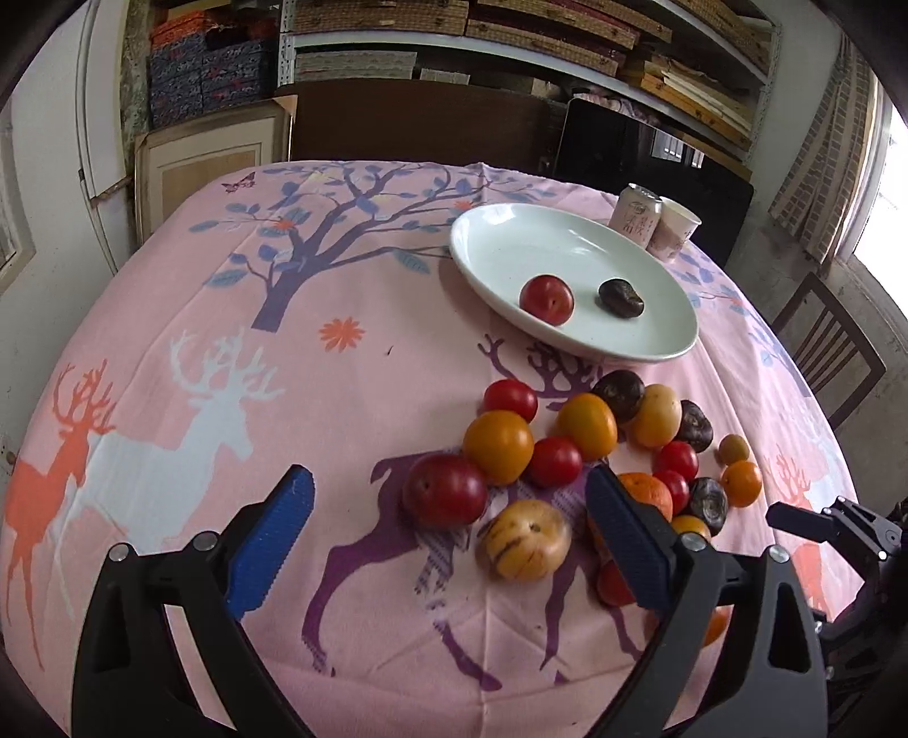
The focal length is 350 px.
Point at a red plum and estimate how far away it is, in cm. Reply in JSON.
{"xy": [444, 490], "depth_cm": 14.5}
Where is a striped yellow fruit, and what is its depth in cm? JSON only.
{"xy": [524, 540], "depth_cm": 13.7}
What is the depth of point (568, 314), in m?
0.246
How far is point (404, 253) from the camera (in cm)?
31.8
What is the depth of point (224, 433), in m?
0.173
